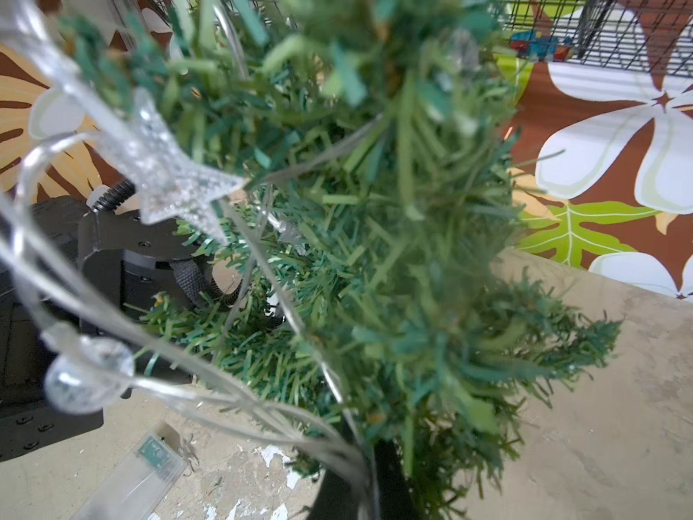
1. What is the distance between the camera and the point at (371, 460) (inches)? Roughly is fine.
3 inches.
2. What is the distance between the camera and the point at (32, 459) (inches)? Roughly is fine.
12 inches.
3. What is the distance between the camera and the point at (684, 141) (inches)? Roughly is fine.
12 inches.
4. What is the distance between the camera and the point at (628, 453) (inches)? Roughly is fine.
11 inches.
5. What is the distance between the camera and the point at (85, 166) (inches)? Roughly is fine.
23 inches.
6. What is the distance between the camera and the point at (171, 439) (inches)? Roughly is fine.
12 inches.
